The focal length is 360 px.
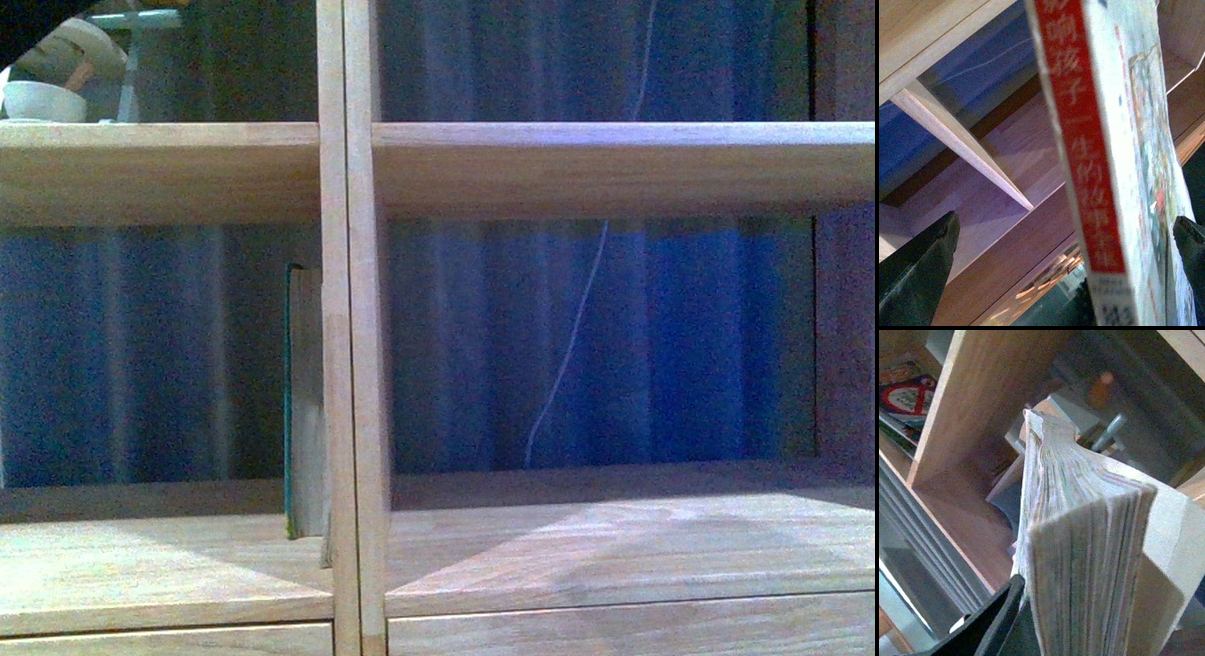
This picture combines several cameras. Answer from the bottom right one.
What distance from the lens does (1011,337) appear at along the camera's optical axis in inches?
19.89

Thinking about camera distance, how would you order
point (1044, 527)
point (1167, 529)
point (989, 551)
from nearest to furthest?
point (1044, 527) < point (1167, 529) < point (989, 551)

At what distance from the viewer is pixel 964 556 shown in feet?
2.333

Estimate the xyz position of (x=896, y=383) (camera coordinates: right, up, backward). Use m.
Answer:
(-0.316, 0.238, -0.769)

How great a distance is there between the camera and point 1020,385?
2.200 ft

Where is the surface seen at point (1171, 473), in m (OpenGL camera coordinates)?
(0.178, 0.026, -0.496)

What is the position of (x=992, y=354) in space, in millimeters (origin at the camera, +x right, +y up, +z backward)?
(-70, 195, -506)

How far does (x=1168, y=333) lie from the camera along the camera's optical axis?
287 mm

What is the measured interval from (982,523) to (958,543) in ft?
0.225

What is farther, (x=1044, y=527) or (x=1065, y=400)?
(x=1065, y=400)

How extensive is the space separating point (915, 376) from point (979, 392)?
0.317 metres

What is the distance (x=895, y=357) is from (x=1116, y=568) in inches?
36.09

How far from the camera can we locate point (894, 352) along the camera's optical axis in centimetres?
83.4

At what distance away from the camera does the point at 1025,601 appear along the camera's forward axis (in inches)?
2.89

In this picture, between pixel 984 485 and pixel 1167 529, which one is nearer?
pixel 1167 529

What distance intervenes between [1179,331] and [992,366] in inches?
12.56

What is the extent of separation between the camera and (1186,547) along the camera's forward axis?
0.083m

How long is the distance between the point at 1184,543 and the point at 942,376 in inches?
18.33

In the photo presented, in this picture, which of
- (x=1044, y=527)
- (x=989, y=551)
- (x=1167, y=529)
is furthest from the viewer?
(x=989, y=551)

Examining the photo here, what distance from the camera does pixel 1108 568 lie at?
61 millimetres

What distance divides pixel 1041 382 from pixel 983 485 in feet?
0.825

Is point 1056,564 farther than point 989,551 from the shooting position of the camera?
No

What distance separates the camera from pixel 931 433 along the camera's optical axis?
581mm
